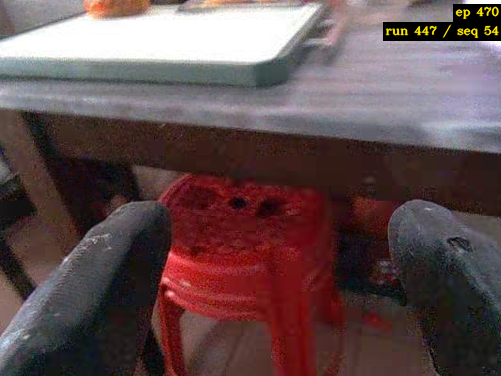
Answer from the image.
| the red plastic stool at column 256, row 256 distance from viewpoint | 50 cm. |
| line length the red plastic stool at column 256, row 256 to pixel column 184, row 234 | 12 cm. |
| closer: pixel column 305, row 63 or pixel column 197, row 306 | Pixel column 305, row 63. |
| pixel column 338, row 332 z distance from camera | 77 cm. |
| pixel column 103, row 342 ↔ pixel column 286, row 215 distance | 51 cm. |
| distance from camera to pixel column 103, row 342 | 6 cm. |
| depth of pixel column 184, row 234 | 55 cm. |
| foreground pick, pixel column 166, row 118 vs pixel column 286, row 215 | Pixel column 166, row 118. |
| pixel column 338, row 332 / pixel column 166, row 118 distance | 64 cm. |
